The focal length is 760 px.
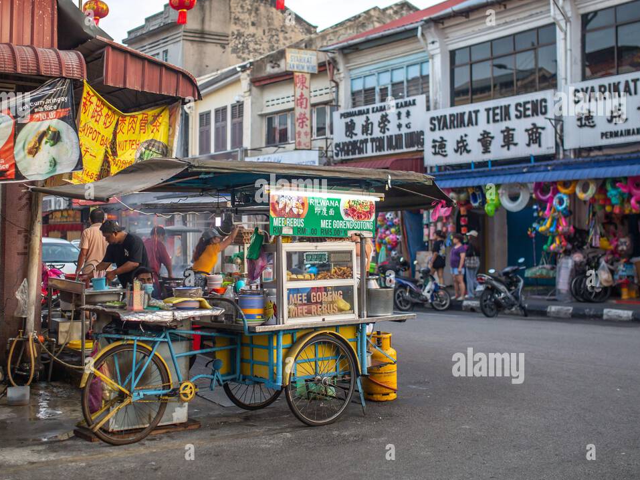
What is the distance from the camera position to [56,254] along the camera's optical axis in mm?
15244

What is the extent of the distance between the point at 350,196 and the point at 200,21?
27.0 meters

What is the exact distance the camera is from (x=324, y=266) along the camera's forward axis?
7335 mm

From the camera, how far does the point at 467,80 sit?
2095cm

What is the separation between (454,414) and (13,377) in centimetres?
474

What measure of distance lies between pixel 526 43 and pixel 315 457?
1611 centimetres

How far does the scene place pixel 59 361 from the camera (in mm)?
8372

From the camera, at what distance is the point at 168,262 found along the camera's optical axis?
11919 millimetres

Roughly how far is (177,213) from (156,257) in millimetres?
2057

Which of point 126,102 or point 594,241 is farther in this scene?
point 594,241

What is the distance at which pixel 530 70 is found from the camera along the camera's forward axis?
19.3 metres

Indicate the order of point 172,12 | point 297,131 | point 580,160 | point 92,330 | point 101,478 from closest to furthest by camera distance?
1. point 101,478
2. point 92,330
3. point 580,160
4. point 297,131
5. point 172,12

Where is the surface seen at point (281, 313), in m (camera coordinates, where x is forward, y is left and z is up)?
(6.66, 0.34, -0.65)

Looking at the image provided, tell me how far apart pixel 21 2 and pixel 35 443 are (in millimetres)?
5008

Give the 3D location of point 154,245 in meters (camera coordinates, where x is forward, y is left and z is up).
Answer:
(12.07, 2.67, -0.08)

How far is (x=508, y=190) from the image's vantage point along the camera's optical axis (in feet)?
61.2

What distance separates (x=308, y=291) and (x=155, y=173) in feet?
5.76

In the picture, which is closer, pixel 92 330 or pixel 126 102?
pixel 92 330

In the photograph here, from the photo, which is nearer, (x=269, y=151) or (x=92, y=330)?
(x=92, y=330)

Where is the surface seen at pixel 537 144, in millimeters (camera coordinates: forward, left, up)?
(18356, -5218, 2311)

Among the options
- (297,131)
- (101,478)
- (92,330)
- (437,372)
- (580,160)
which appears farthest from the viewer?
(297,131)

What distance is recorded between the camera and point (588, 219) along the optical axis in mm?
18191

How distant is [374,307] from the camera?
7.48 metres
